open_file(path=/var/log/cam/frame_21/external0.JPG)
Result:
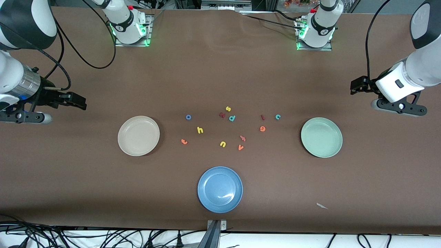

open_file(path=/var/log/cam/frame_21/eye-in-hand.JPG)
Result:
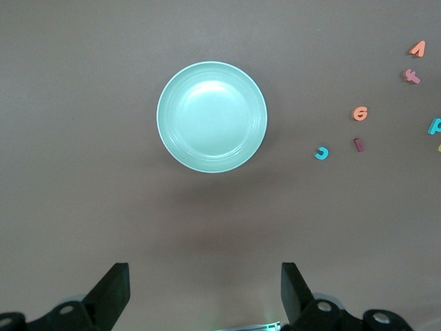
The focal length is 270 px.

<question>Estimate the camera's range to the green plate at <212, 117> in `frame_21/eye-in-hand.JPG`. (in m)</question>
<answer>The depth is 0.496 m.</answer>
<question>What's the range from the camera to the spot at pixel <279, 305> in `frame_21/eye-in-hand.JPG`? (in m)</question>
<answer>Around 0.628 m.</answer>
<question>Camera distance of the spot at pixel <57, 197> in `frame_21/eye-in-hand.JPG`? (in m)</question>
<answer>Somewhere near 0.543 m.</answer>
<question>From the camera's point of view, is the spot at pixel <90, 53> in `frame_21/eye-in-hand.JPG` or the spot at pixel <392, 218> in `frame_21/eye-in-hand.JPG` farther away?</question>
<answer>The spot at pixel <392, 218> in `frame_21/eye-in-hand.JPG`, I'd say.</answer>
